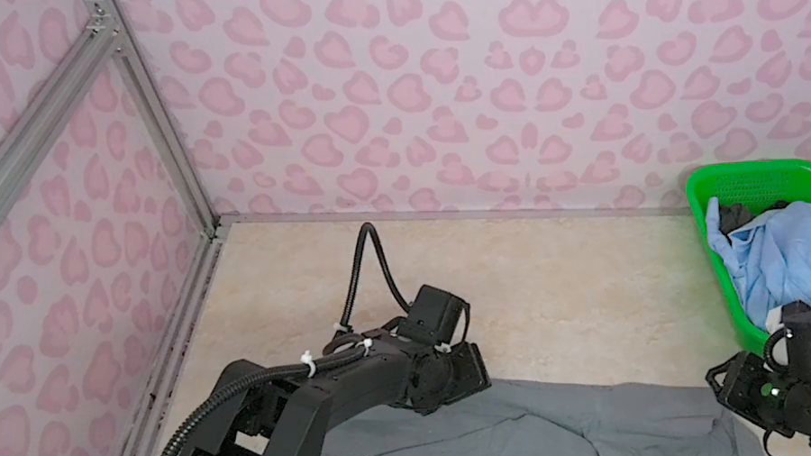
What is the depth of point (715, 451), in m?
0.919
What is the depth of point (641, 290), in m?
1.120
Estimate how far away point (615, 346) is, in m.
1.055
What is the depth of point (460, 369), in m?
0.895
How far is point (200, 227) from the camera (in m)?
1.246
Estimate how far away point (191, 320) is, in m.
1.116
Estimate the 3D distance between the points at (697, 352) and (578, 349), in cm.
18.7
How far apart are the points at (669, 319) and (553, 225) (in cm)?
27.2
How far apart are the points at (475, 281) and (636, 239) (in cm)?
30.0
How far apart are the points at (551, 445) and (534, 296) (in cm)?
27.4
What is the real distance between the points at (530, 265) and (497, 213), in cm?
15.3
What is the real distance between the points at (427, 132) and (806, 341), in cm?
69.8
